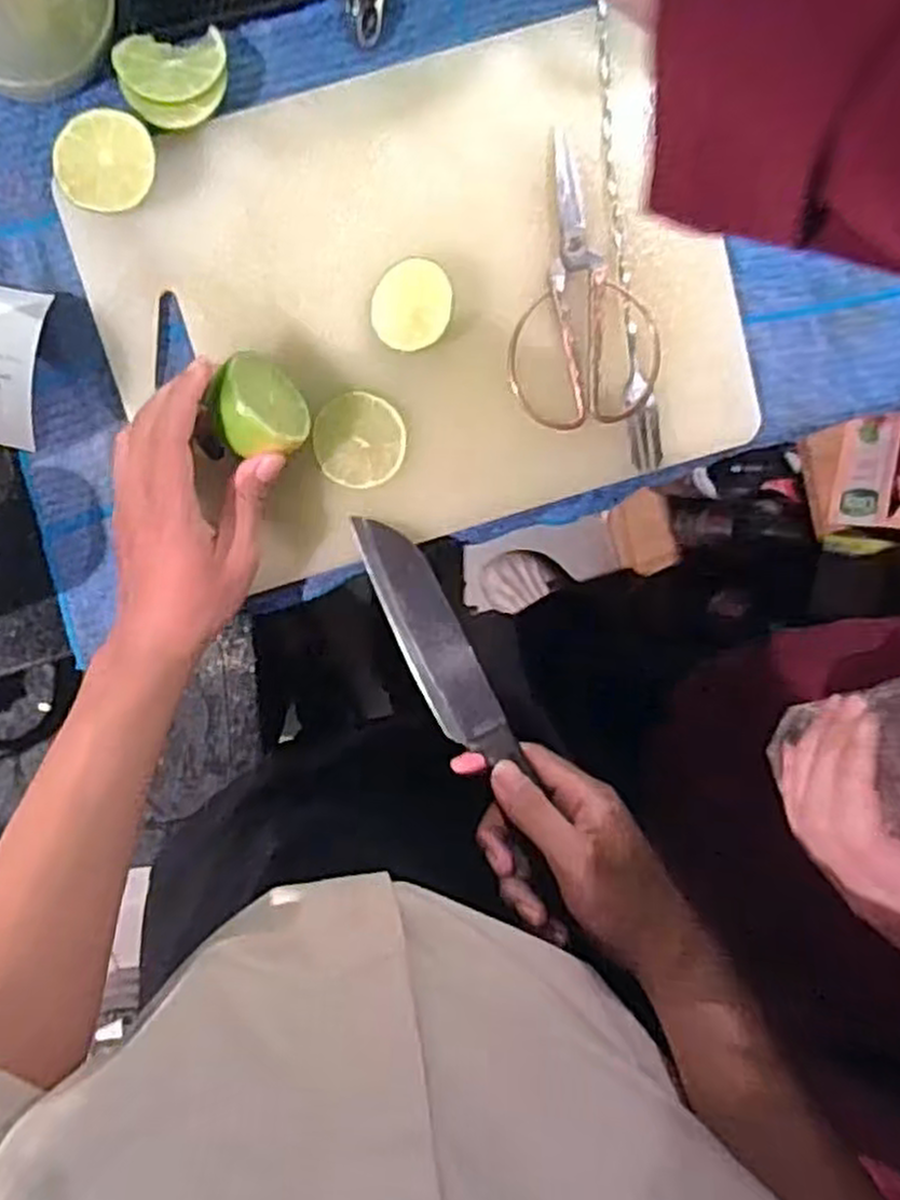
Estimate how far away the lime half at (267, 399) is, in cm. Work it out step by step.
Opposite edges: (247, 352), (247, 459)
Actual size ≈ 5.5 cm
Apparent size = 459 - 352 = 107 px
Focal length ≈ 830 px
Depth = focal length * actual size / apparent size = 830 * 5.5 / 107 = 42.7 cm
